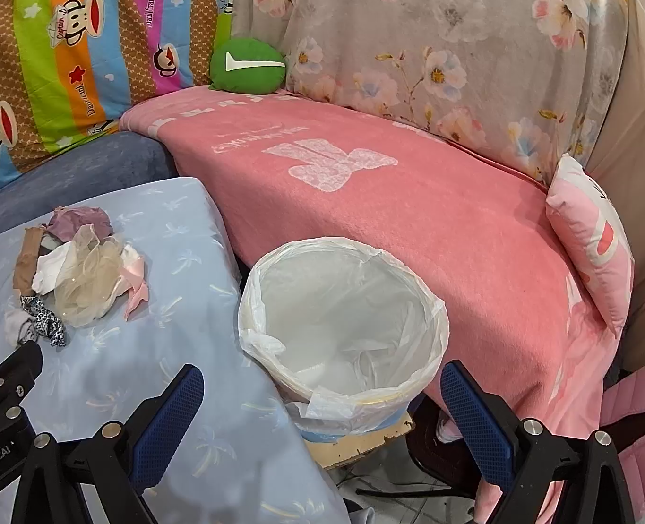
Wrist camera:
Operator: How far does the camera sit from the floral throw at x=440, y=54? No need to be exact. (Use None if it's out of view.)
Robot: The floral throw at x=440, y=54 sits about 707 mm away.
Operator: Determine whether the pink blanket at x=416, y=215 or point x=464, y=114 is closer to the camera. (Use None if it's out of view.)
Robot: The pink blanket at x=416, y=215, I think.
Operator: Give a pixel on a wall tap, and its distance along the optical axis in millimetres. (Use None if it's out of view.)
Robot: None
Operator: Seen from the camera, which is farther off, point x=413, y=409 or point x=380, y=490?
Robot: Point x=380, y=490 lies farther out.
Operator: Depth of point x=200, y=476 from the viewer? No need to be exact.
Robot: Around 187 mm.
